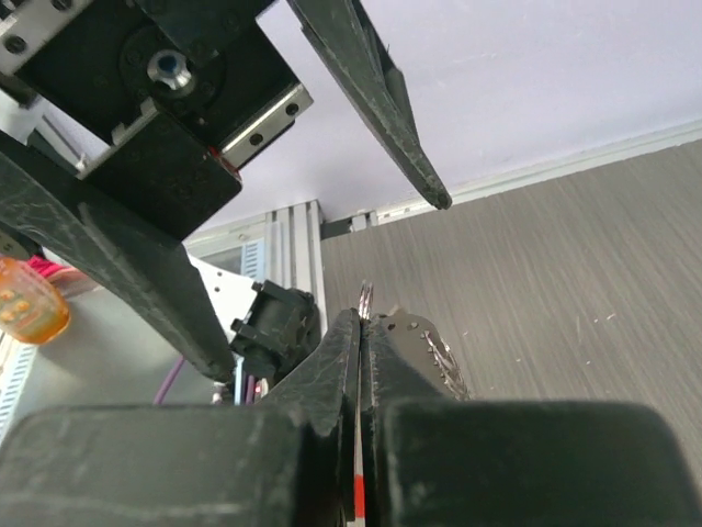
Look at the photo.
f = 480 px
measured depth of the spot at [24, 217]: 14.9cm
the spot at [668, 32] distance to camera: 62.9cm
the spot at [262, 88] camera depth: 19.7cm
estimated 3D distance, the spot at [668, 32] to the spot at [512, 209]: 31.6cm
the spot at [395, 178] depth (from camera): 77.1cm
